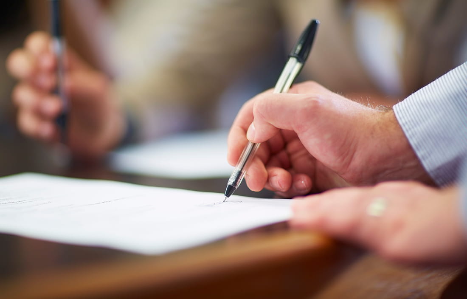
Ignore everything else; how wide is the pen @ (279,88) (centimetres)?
0.9 centimetres
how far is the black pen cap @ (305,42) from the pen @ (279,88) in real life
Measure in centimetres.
3.8 centimetres
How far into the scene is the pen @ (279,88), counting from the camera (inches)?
14.5 inches
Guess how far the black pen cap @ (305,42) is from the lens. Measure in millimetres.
373 millimetres
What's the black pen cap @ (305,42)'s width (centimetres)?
1.0 centimetres
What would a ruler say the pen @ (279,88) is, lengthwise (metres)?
0.141 metres
